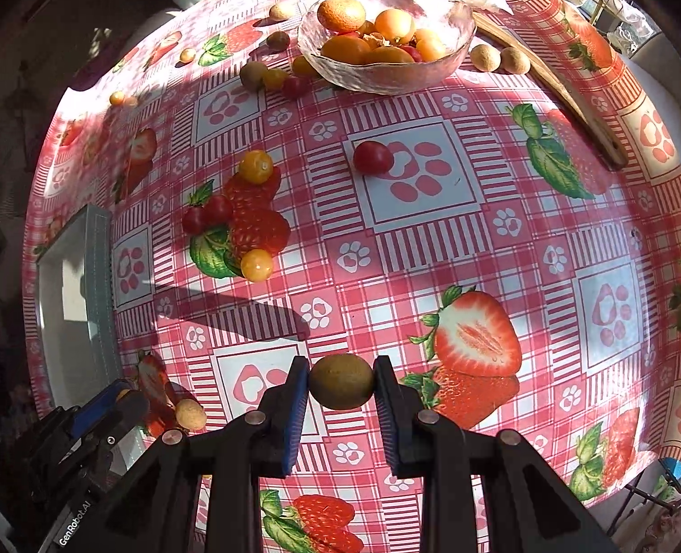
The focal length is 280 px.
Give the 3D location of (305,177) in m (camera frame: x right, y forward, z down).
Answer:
(-0.023, 0.179, -0.067)

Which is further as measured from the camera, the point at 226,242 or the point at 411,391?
the point at 226,242

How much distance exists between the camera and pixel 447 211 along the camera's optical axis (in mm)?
158

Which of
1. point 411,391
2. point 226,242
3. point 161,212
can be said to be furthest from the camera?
point 161,212

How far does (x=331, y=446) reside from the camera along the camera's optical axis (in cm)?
16.0

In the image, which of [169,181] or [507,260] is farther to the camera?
[169,181]

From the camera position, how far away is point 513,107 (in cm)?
15.2

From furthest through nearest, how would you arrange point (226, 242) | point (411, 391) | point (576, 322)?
point (226, 242), point (576, 322), point (411, 391)

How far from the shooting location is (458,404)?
14.6cm

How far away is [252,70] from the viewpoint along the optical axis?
178 millimetres

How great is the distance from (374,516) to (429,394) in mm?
107

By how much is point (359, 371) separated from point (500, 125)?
0.187m

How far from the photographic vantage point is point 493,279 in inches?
5.85

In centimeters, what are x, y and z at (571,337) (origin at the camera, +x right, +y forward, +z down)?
(15.2, 13.3, 3.6)

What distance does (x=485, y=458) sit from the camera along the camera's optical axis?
2.36 inches

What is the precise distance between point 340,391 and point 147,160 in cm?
28.9

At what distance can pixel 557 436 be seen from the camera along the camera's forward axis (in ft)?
0.412

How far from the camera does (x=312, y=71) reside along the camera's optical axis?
17.7 cm

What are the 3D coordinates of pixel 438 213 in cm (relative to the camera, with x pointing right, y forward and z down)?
(5.9, 16.0, -3.9)

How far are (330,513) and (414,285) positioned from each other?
179 millimetres

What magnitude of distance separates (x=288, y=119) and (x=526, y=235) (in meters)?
0.187

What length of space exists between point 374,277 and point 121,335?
248mm
